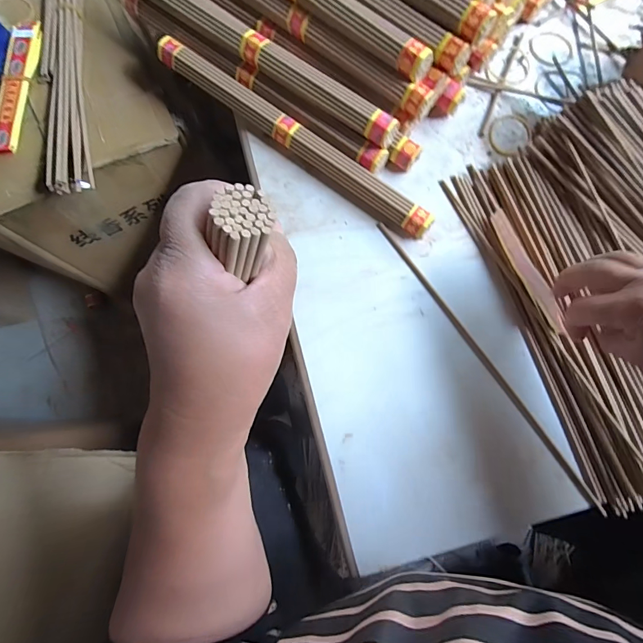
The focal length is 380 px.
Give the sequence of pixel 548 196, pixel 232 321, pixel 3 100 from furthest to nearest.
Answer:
1. pixel 3 100
2. pixel 548 196
3. pixel 232 321

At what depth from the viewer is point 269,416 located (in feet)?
2.28

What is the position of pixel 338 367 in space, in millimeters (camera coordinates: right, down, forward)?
(16, 42, 341)

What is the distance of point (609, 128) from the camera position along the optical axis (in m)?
0.33

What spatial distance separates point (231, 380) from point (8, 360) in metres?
0.85

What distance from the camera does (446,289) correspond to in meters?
0.36

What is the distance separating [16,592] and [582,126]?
66.6cm

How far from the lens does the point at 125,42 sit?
0.46 meters

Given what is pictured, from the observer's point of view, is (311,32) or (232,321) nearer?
(232,321)

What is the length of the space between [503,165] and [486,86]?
97 millimetres

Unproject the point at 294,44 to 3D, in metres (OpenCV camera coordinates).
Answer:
(-0.026, -0.273, 0.382)

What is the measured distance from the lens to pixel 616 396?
12.47 inches

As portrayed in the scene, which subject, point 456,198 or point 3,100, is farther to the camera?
point 3,100

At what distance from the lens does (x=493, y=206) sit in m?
0.36

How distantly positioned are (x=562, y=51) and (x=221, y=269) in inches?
18.69

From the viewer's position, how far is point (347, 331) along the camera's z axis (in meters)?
0.35

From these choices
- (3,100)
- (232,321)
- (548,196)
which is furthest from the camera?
(3,100)

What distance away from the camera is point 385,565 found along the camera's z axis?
0.31 meters

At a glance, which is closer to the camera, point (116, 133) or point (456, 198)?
point (456, 198)

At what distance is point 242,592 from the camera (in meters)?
0.23

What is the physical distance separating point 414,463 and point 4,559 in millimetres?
378

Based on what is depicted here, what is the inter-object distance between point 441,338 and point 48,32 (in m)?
0.54

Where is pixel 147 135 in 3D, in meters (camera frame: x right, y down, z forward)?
(-0.194, -0.207, 0.436)
